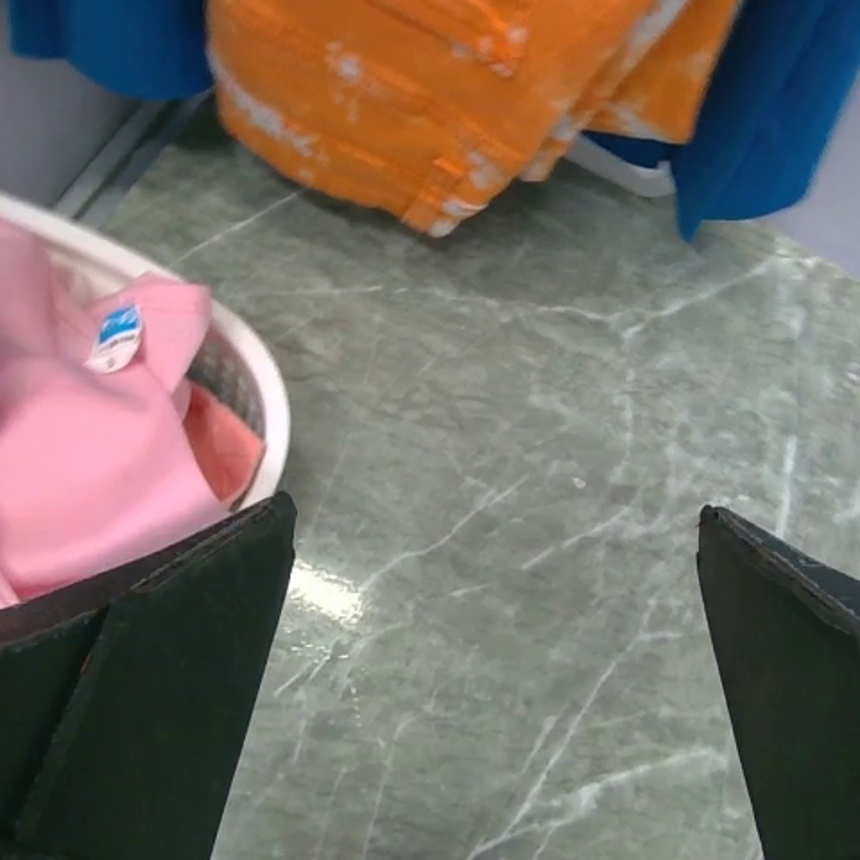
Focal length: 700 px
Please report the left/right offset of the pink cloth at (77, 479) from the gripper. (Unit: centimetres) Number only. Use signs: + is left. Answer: 15.7
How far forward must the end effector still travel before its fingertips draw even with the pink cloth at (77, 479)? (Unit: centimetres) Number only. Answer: 6.5
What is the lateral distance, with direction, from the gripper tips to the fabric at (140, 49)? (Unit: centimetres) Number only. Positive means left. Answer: 18.5
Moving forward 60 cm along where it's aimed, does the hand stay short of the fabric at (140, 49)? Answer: no
